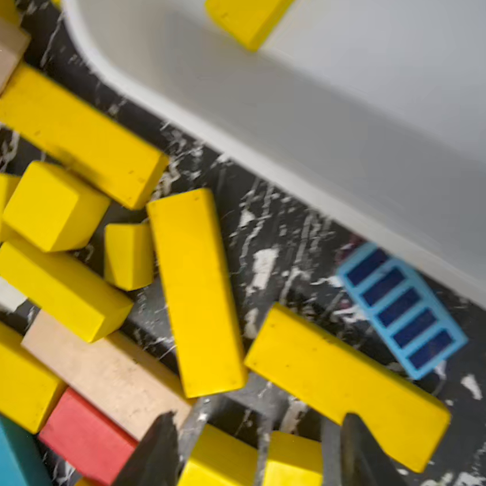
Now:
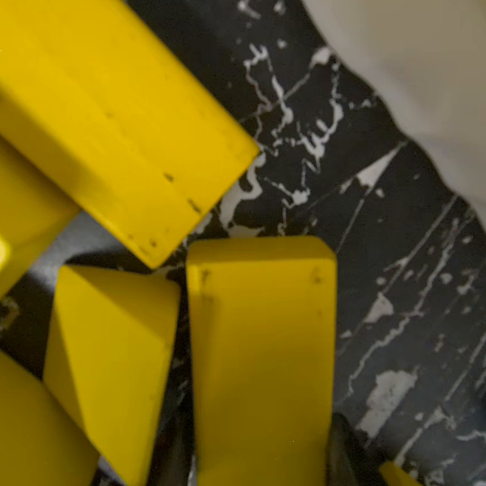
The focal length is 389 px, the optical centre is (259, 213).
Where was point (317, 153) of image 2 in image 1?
[198, 154]
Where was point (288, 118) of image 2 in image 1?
[183, 144]
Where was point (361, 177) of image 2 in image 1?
[218, 160]
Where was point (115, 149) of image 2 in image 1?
[113, 167]
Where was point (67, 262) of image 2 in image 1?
[109, 223]
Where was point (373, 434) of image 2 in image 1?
[262, 287]
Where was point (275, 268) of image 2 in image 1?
[178, 198]
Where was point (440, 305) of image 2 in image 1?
[277, 210]
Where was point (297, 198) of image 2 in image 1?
[194, 175]
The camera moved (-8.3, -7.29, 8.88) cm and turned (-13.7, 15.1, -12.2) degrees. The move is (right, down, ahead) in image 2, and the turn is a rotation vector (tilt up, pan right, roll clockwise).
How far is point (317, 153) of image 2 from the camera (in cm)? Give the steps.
Match in image 1: (198, 154)
Lens distortion: small
Without the rotation = (198, 154) rotated by (13.7, -15.1, 12.2) degrees = (104, 18)
Shift in x = 104 − 317 = -213 px
Pixels from centre = 104 − 259 = -155 px
Depth = (focal length × move right − pixels from centre × move ahead) ÷ shift = (389 × (-8.3) − (-155) × 8.88) ÷ (-213) = (-3228.7 − (-1376.4)) ÷ (-213) = -1852.3 ÷ (-213) = 8.7 cm
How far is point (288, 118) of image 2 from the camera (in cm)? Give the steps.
Match in image 1: (183, 144)
Lens distortion: small, but non-square pixels can throw off triangulation
Depth ≈ 8.4 cm
